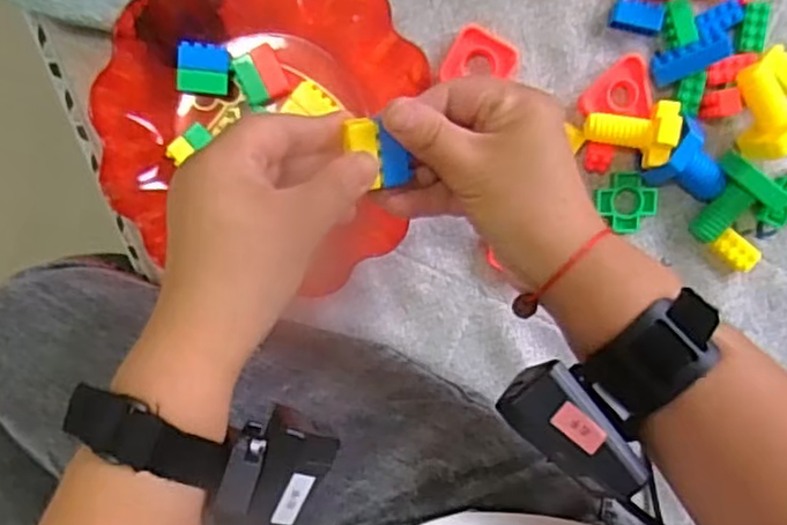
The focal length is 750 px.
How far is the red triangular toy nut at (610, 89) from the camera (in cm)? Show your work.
Opposite edges: (577, 101), (653, 100)
Real span ≈ 5.0 cm
Span in pixels = sqrt((653 - 577)^2 + (101 - 100)^2) = 76 px
Depth = focal length * real span / span in pixels = 750 * 5.0 / 76 = 49.3 cm
